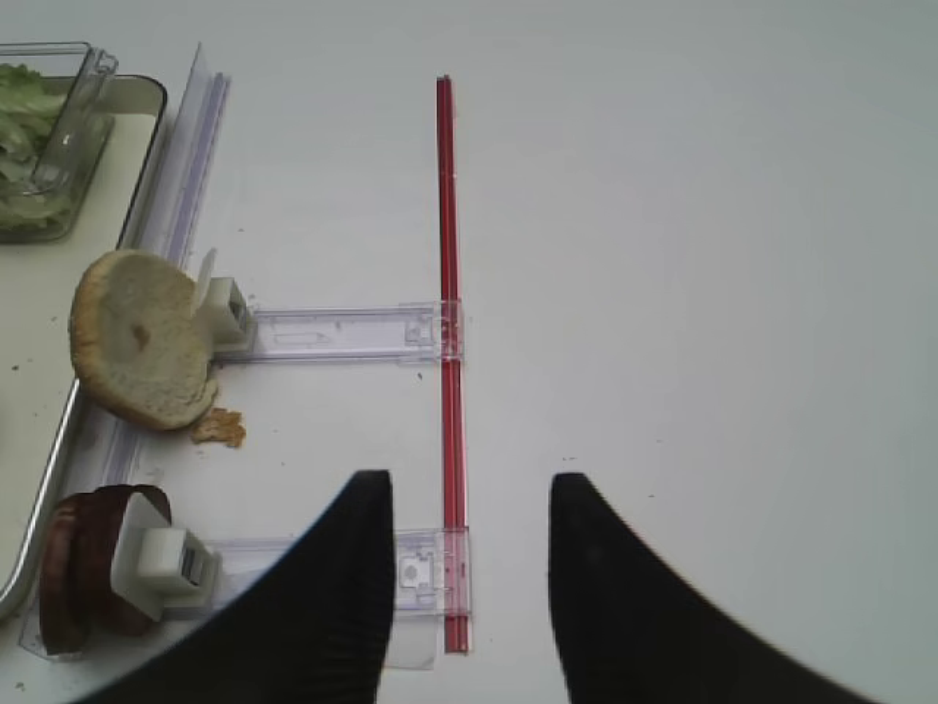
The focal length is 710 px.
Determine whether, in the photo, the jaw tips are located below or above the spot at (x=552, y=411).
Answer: Below.
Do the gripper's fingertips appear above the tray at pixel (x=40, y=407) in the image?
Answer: No.
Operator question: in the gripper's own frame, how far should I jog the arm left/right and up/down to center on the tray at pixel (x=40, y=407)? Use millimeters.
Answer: Left: 222 mm, down: 100 mm.
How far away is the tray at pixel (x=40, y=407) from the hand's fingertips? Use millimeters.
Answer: About 339 mm.
